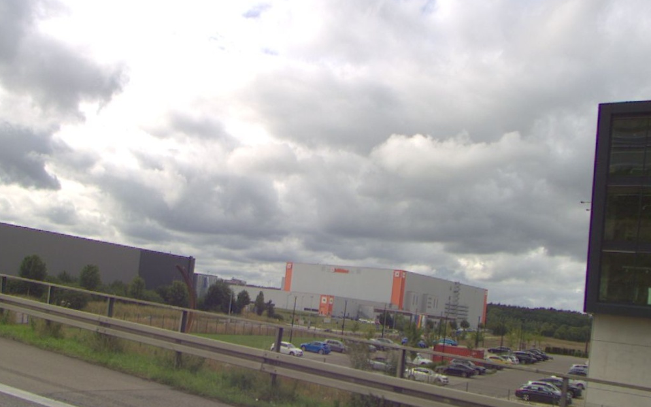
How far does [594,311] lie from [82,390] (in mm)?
54160

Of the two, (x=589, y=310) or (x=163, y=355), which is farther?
(x=589, y=310)

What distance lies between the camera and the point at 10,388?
7210mm

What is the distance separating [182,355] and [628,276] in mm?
77724

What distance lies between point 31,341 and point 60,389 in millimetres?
4993

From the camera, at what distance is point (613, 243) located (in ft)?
181

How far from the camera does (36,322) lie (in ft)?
42.8

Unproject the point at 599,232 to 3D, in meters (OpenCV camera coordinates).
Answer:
(21.97, 2.46, 54.93)

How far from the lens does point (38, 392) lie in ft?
23.8

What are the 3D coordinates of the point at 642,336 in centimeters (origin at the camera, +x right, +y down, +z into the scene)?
(2640, 1083, 5608)

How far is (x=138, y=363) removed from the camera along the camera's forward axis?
34.3ft

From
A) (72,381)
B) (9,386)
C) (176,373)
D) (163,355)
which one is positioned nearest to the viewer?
(9,386)

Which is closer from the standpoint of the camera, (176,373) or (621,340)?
(176,373)

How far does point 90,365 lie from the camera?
10.3m

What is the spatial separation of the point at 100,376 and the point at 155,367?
126cm

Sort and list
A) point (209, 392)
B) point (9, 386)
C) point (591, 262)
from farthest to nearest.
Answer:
point (591, 262)
point (209, 392)
point (9, 386)

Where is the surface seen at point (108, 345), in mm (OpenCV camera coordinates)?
(-4035, 2514, 11438)

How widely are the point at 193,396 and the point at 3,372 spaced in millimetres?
2601

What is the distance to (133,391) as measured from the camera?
8331 millimetres

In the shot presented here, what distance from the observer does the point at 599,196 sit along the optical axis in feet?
180

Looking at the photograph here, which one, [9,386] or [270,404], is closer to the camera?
[9,386]

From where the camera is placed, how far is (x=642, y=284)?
75.8 meters

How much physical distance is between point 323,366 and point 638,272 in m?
78.9
